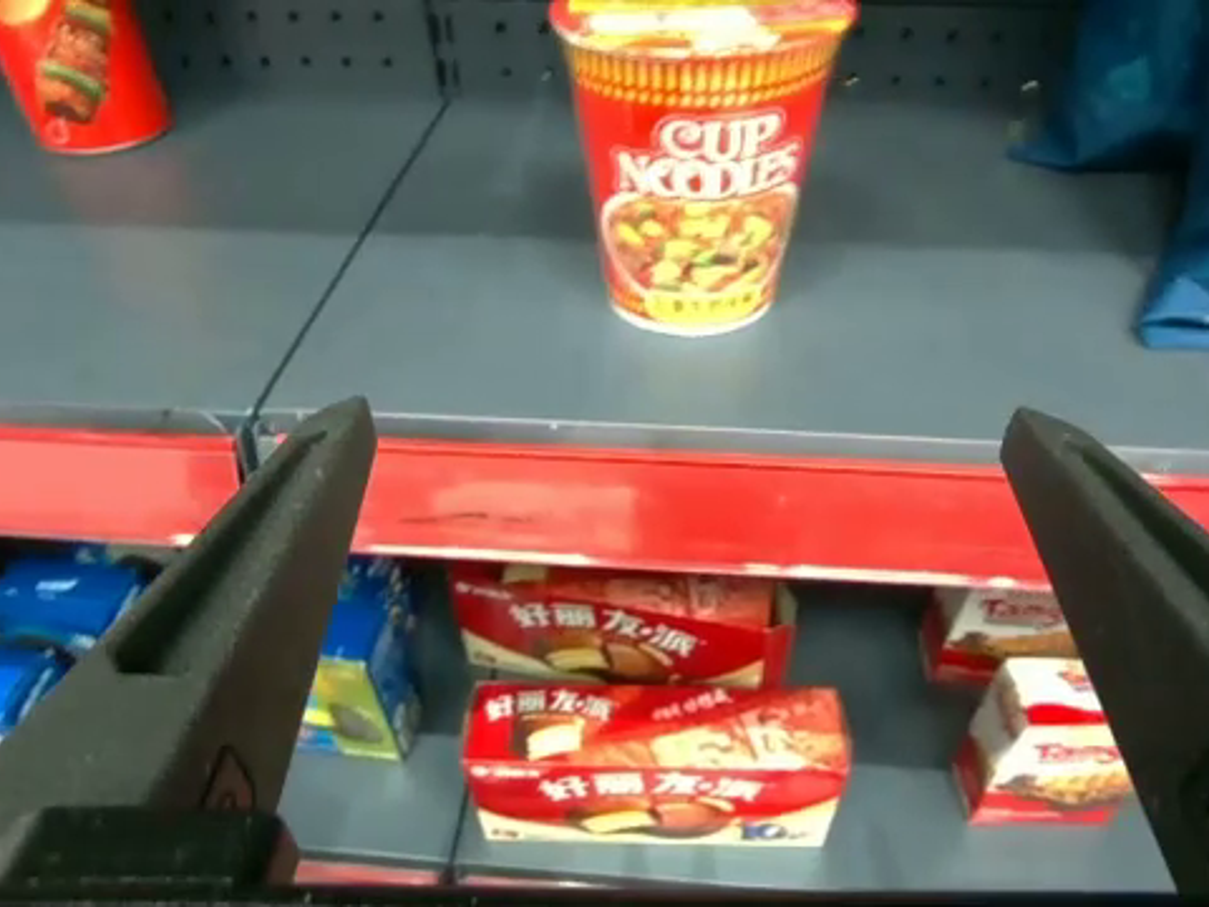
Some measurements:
What size is the orange cake box at (x=598, y=764) along its longest edge? A rough figure will do. Reply in plain English.
About 23 cm.
Find the distance between the grey shelf board at (x=968, y=263) and the can at (x=66, y=41). A rough figure will do. Reply in plain English.
Best guess: 43 cm.
Where along the depth axis is the orange cake box at (x=598, y=764), counting from the camera? A rough figure will do. Reply in plain English.
51 cm.
